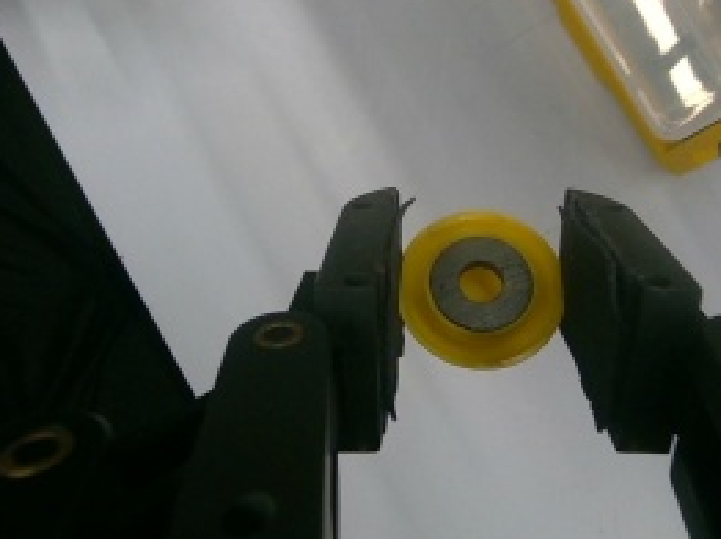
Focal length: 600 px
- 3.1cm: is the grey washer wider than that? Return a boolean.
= false
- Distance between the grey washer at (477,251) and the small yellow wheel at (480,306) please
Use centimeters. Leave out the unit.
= 0.9
